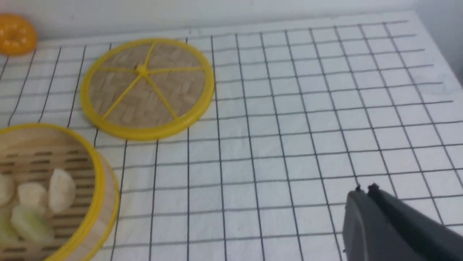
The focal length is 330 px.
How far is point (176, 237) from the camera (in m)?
0.43
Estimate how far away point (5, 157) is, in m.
0.47
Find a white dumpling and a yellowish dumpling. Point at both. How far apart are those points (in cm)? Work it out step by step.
White dumpling: at (62, 189), depth: about 42.9 cm
Yellowish dumpling: at (7, 182), depth: about 43.3 cm
Gap in the image plane: about 7.5 cm
Depth gap = 43.3 - 42.9 = 0.4 cm
Total distance = sqrt(gap in the image plane^2 + depth gap^2) = sqrt(7.5^2 + 0.4^2) = 7.5 cm
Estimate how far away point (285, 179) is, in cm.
46.8
